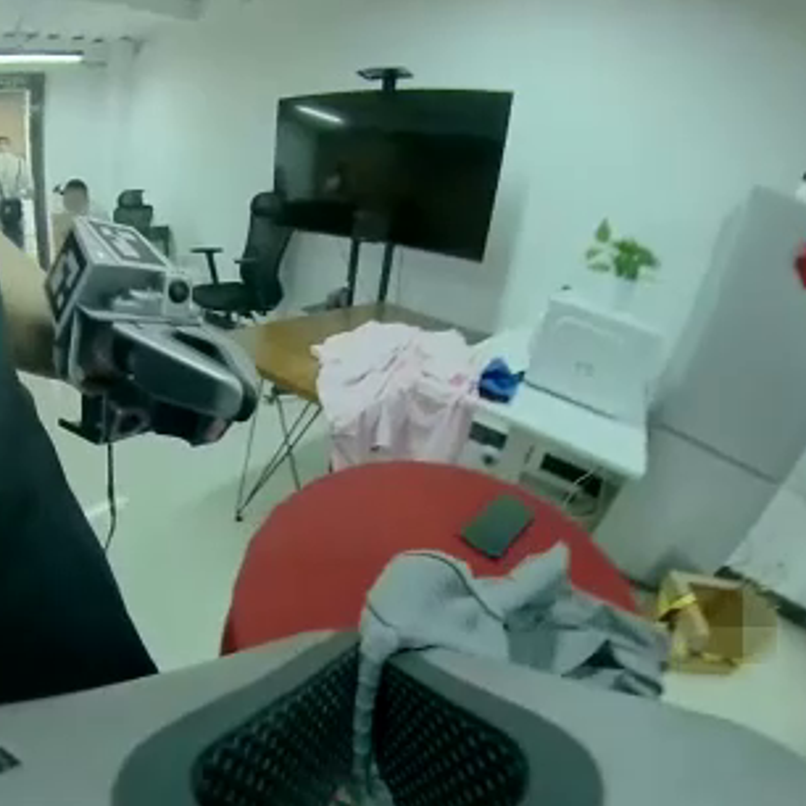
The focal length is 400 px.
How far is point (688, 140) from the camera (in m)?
1.159
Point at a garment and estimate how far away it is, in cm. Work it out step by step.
Location: (396, 388)
Endpoints: (320, 397), (475, 386)
Size in the image = sqrt((475 - 320)**2 + (397 - 386)**2) = 155 px
Real size ~ 38.3 cm
Depth = focal length * real size / size in the image = 400 * 38.3 / 155 = 98.8 cm
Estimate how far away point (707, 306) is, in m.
1.060
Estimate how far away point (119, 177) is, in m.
3.507
